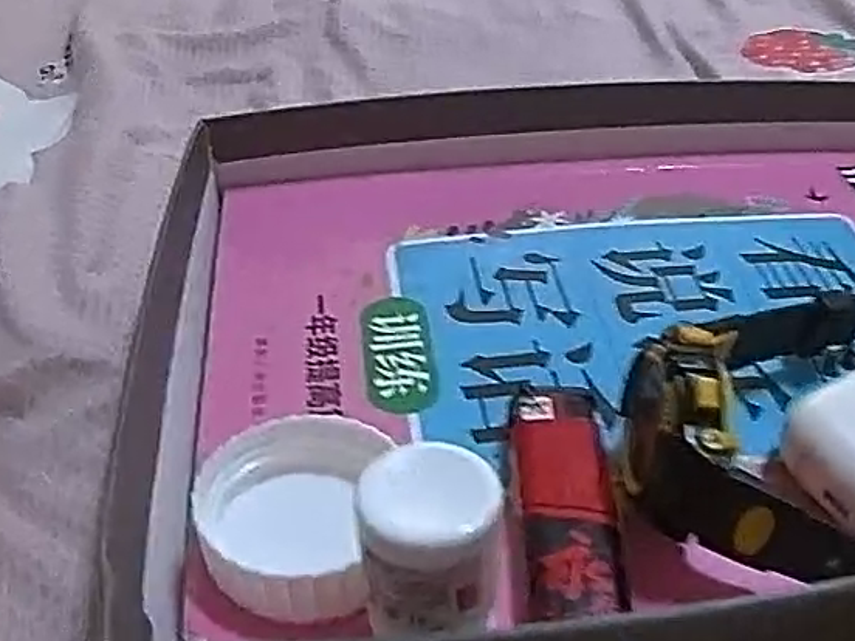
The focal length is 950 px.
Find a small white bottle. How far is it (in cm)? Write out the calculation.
Pixel: (432, 505)
Endpoints: (428, 441), (433, 633)
Span in pixels = √((433 - 428)² + (633 - 441)²) = 192 px
True span ≈ 3.6 cm
Depth = focal length · true span / span in pixels = 950 · 3.6 / 192 = 17.8 cm
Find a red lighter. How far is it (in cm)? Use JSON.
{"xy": [553, 435], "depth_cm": 22.8}
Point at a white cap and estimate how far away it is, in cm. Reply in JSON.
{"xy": [278, 519], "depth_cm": 21.1}
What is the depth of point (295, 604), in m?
0.195
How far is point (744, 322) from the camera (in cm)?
23.0
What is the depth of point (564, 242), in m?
0.307
